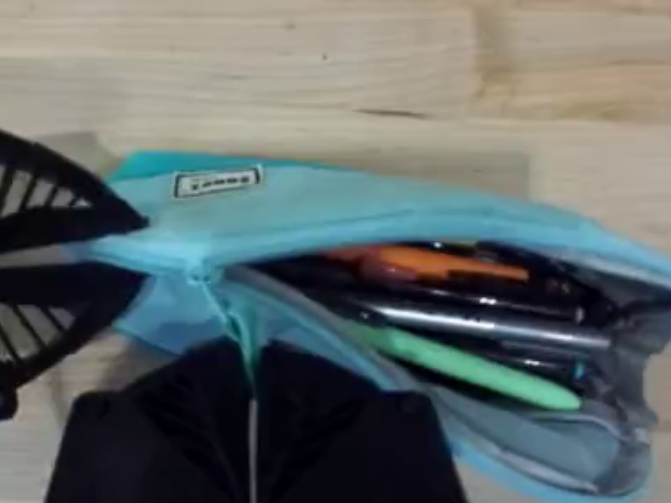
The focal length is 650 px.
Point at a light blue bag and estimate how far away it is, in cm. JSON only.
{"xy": [236, 211], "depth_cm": 20.4}
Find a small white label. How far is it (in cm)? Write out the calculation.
Pixel: (209, 177)
Endpoints: (173, 185), (261, 179)
Apparent span = √((261 − 173)² + (185 − 179)²) = 88 px
Real span ≈ 3.3 cm
Depth = focal length × real span / apparent span = 650 × 3.3 / 88 = 24.4 cm
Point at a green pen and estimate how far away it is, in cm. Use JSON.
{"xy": [406, 346], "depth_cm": 24.0}
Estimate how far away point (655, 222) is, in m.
0.286
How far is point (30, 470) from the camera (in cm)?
29.4
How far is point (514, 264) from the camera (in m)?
0.258
